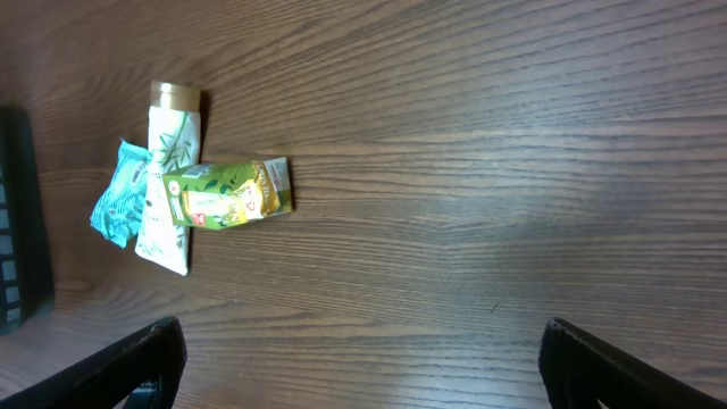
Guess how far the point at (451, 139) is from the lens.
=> Around 11.8 in
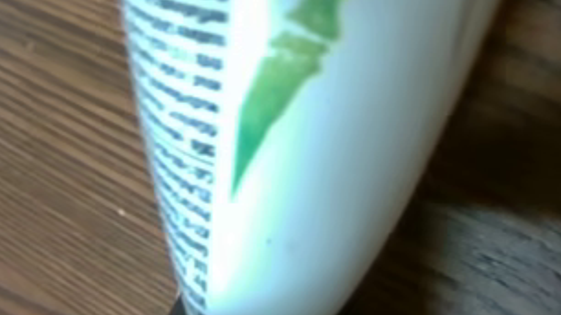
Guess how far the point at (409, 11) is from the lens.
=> Around 2.6 in
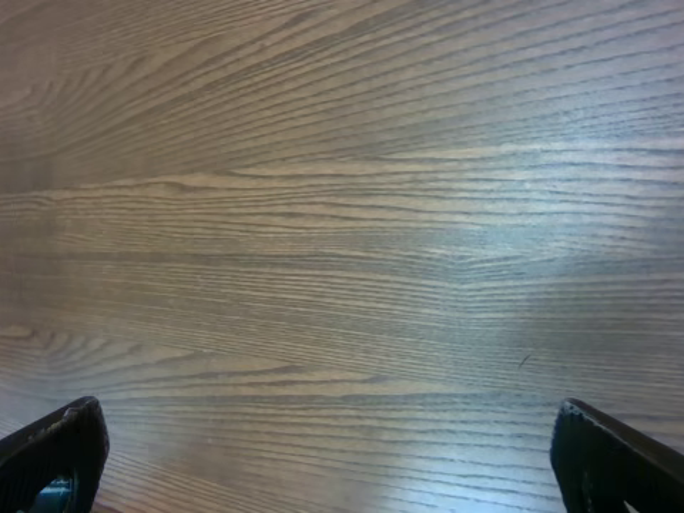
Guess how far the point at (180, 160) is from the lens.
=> Around 16.7 in
